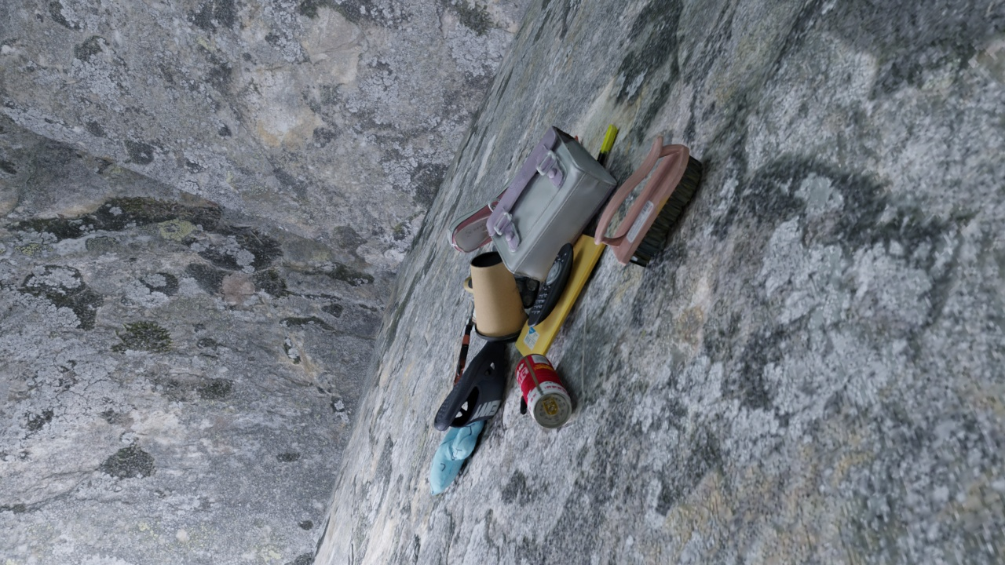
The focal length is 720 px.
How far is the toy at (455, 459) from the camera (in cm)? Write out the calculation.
Edge pixels: (481, 420), (432, 494)
Physical span parallel to the image plane ≈ 15.7 cm
Apparent span = √((481 − 432)² + (494 − 420)²) = 89 px
Depth = focal length × physical span ÷ apparent span = 720 × 15.7 ÷ 89 = 127.0 cm
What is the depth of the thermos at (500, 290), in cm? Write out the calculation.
Edge pixels: (485, 252), (505, 341)
Physical span parallel to the image plane ≈ 14.7 cm
Apparent span = √((505 − 485)² + (341 − 252)²) = 91 px
Depth = focal length × physical span ÷ apparent span = 720 × 14.7 ÷ 91 = 116.3 cm
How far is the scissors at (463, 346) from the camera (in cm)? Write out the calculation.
Edge pixels: (473, 303), (455, 384)
Physical span parallel to the image plane ≈ 15.3 cm
Apparent span = √((473 − 455)² + (384 − 303)²) = 83 px
Depth = focal length × physical span ÷ apparent span = 720 × 15.3 ÷ 83 = 132.7 cm
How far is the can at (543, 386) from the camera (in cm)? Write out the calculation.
Edge pixels: (520, 359), (560, 427)
Physical span parallel to the image plane ≈ 10.3 cm
Apparent span = √((560 − 520)² + (427 − 359)²) = 79 px
Depth = focal length × physical span ÷ apparent span = 720 × 10.3 ÷ 79 = 93.9 cm
